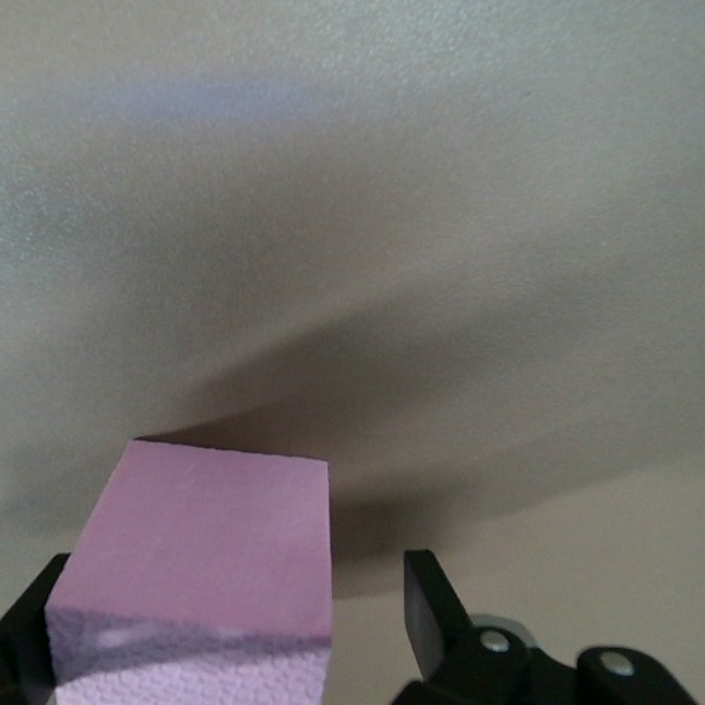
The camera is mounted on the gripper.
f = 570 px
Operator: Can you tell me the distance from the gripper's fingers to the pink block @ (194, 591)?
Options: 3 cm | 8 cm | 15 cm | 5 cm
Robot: 5 cm
